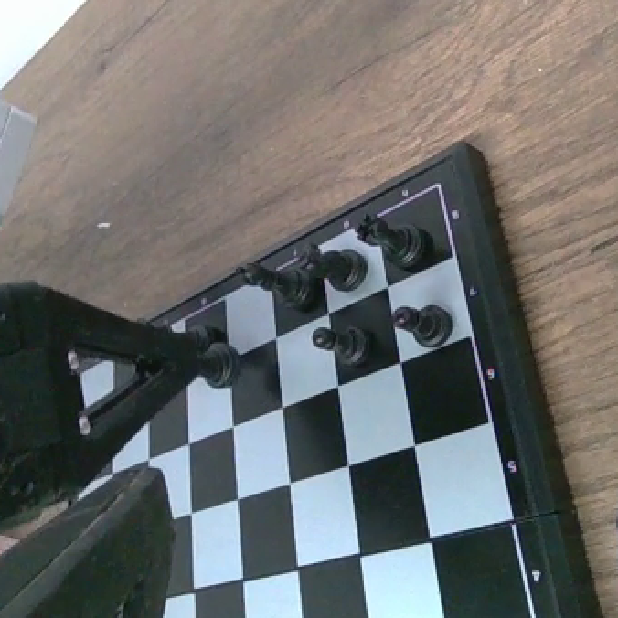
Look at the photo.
How far is the black pawn at pixel (432, 324) from the end effector fingertips? Answer: 0.162 m.
How far is the board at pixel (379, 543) from the end effector fingertips? Answer: 0.175 m.
